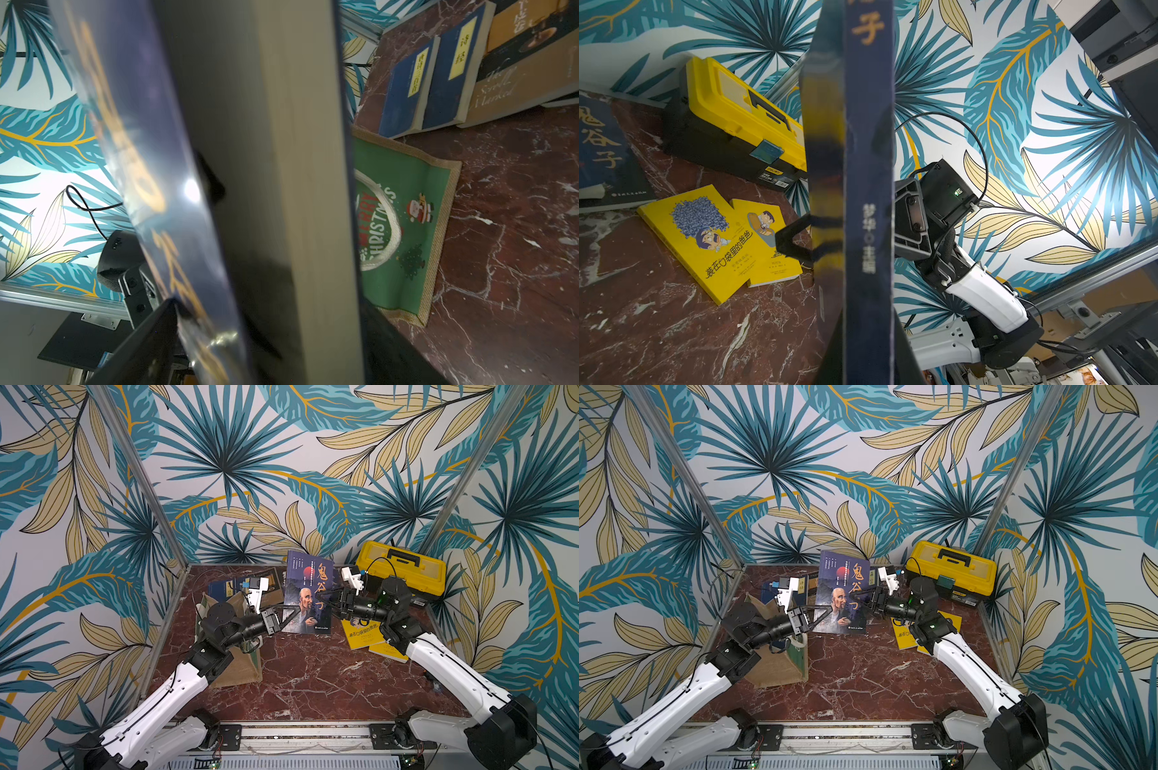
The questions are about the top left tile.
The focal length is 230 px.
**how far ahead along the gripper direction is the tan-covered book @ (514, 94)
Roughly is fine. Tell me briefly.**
Approx. 26 cm.

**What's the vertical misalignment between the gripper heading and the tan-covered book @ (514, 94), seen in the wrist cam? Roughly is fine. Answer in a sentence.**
Go 4 cm up.

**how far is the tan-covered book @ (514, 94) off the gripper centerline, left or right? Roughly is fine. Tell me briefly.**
Roughly 34 cm to the right for the tan-covered book @ (514, 94).

